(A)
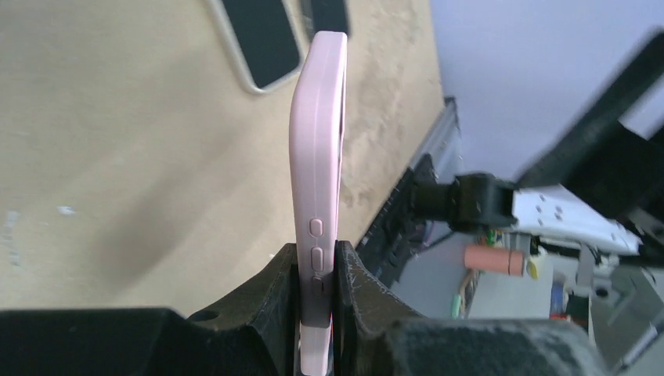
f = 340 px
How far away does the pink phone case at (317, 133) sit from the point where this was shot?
The pink phone case at (317, 133) sits about 8.3 cm away.
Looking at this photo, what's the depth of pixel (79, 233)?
Pixel (79, 233) sits about 18.4 cm away.
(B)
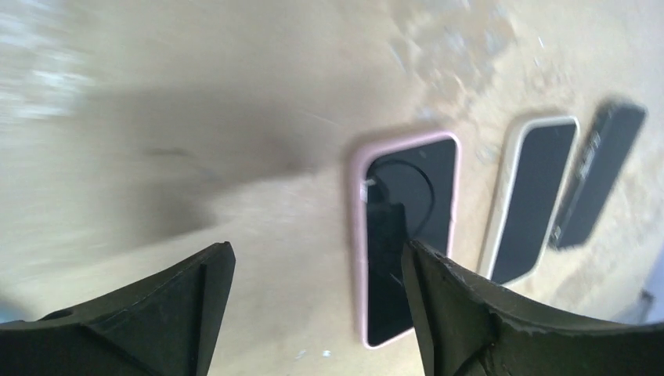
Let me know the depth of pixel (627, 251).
It's about 47.9 cm away.
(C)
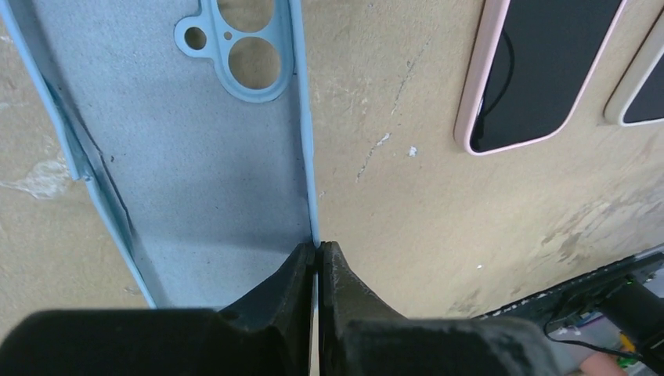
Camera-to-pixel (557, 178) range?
It's 25.3 cm away.
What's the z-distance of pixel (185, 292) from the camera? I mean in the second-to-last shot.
10.0 cm, roughly.
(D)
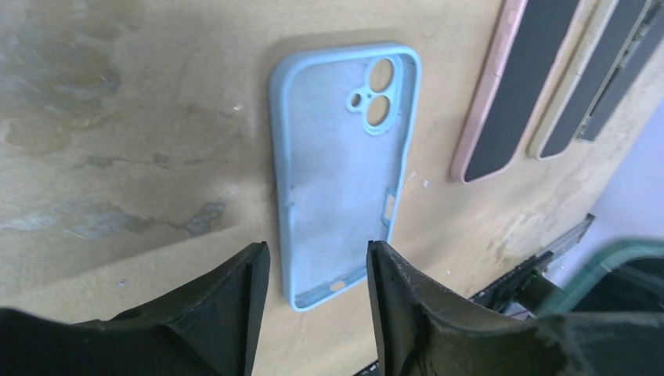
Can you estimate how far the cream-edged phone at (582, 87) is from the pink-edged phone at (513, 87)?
My estimate is 12.9 cm.
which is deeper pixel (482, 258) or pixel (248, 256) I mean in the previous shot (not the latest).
Pixel (482, 258), I'd say.
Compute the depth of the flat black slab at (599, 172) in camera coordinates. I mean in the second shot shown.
Maybe 31.7 cm.
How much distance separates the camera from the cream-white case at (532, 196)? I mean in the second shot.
Approximately 26.8 cm.
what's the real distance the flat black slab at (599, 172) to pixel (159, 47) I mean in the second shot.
Somewhere around 37.2 cm.
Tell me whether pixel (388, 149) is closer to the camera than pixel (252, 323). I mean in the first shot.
No.
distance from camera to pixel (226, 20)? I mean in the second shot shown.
13.0 cm.
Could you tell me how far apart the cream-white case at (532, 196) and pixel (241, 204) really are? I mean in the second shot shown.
Just about 23.0 cm.
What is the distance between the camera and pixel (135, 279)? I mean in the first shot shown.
About 21.1 cm.
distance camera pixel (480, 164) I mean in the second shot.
Around 24.0 cm.
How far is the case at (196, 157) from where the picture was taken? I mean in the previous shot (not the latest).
It's about 13.2 cm away.
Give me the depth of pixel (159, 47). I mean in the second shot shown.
The camera is 12.3 cm from pixel (159, 47).
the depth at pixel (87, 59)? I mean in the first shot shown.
Close to 18.2 cm.
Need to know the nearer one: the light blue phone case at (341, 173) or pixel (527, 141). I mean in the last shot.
Pretty sure it's the light blue phone case at (341, 173).
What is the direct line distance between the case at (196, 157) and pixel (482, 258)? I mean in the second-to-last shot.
Approximately 24.7 cm.
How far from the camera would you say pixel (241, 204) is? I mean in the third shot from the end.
Its depth is about 16.1 cm.
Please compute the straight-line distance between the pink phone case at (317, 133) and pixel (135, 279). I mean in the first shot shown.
Around 19.1 cm, point to point.
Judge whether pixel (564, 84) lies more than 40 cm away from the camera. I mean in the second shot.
No.
